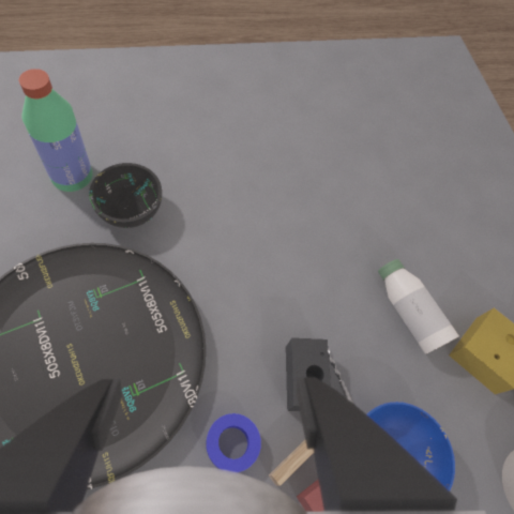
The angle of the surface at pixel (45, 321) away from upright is 90°.
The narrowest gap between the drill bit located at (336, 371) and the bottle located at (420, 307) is 4 inches.
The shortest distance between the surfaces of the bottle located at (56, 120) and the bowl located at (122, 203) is 1 inch.
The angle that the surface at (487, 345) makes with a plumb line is 90°.
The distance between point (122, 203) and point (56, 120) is 5 inches.
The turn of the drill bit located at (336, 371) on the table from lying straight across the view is 69°.
